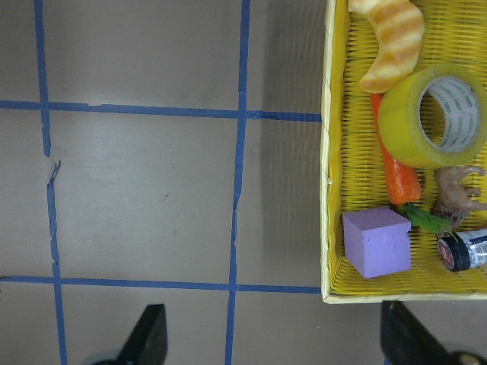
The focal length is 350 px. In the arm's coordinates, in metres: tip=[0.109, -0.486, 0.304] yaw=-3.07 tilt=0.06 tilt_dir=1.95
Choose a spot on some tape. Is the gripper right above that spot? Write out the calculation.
Tape: pixel (459, 93)
Where the gripper would land: (251, 189)
Offset right in the image ≈ 0.232 m
Offset up in the image ≈ 0.113 m
Image right, in the arm's axes = (cos(yaw), sin(yaw)) = (cos(-3.07), sin(-3.07)) = (-0.997, -0.072)
Image up, in the arm's axes = (-sin(yaw), cos(yaw)) = (0.072, -0.997)
Move = offset right × image right + offset up × image up = 0.232 × (-0.997, -0.072) + 0.113 × (0.072, -0.997) = (-0.223, -0.129) m
New position = tip + move = (0.109, -0.486) + (-0.223, -0.129) = (-0.114, -0.615) m
Distance to move = √((-0.223)² + (-0.129)²) = 0.258 m
Lined up (within 0.02 m)? 0.258 ≥ 0.02, so no
